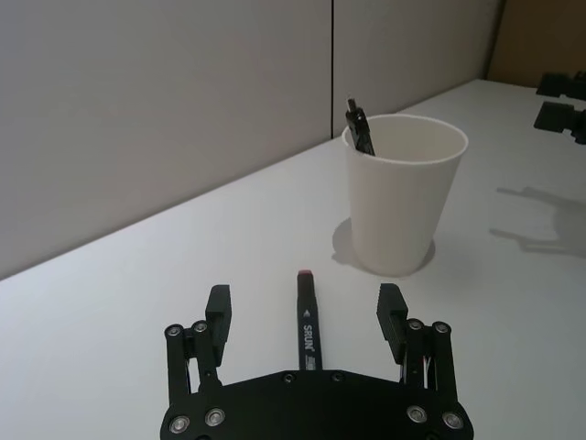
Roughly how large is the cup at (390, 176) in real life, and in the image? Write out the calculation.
Real size ≈ 12.6 cm
Edges: (359, 259), (414, 115)
Apparent size = √((414 - 359)² + (259 - 115)²) = 154 px
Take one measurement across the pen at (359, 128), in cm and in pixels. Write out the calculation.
Real size ≈ 3.8 cm
Edges: (350, 97), (366, 153)
Apparent size = √((366 - 350)² + (153 - 97)²) = 58 px
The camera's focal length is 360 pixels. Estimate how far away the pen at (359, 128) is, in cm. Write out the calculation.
Depth = focal length × real size / apparent size = 360 × 3.8 / 58 = 23.6 cm
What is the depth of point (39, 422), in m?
0.22
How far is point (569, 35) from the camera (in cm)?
62.2
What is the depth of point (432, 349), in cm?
14.5
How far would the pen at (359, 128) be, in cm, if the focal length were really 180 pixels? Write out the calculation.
Depth = focal length × real size / apparent size = 180 × 3.8 / 58 = 11.8 cm
